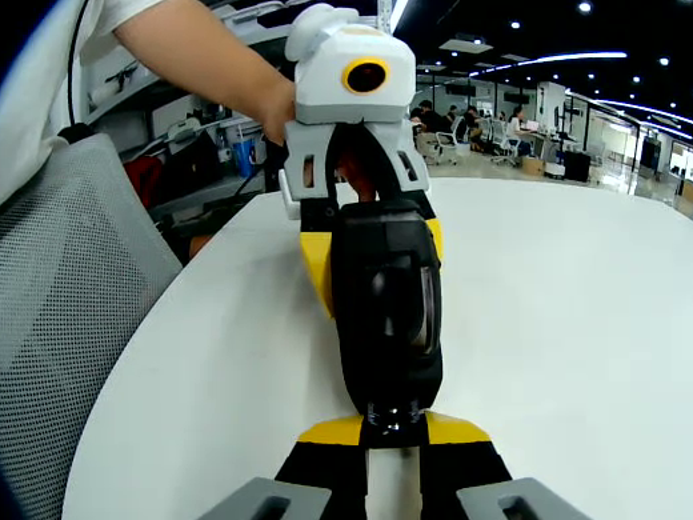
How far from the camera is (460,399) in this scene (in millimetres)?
122

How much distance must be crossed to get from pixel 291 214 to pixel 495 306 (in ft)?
0.500

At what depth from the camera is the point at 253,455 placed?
107mm

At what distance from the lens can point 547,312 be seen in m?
0.164

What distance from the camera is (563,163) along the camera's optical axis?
125.78 inches

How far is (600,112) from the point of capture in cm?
324.8

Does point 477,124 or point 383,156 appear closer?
point 383,156

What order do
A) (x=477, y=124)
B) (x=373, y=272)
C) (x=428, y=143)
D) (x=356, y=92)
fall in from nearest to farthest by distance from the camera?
(x=373, y=272), (x=356, y=92), (x=428, y=143), (x=477, y=124)

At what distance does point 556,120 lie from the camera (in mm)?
3718

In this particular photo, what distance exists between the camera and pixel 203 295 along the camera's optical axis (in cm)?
23.6

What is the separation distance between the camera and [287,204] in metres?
0.167

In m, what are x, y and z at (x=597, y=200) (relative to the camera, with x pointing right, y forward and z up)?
(0.499, 0.396, 0.136)

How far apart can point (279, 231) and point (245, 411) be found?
0.802 feet

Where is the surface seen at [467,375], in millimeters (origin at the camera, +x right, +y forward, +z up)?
(64, 134, -63)

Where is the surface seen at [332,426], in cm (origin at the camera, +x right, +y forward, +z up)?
(-0.7, 8.8, -5.8)

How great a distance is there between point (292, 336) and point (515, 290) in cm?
17.1

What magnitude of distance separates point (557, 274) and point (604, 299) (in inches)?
2.05

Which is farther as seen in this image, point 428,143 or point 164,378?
point 428,143

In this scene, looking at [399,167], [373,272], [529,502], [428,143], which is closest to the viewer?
[529,502]

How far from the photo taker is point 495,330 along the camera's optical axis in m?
0.160

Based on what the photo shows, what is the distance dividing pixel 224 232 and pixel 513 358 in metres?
0.369

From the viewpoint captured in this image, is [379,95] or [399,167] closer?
[379,95]

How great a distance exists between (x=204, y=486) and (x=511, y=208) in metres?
0.441
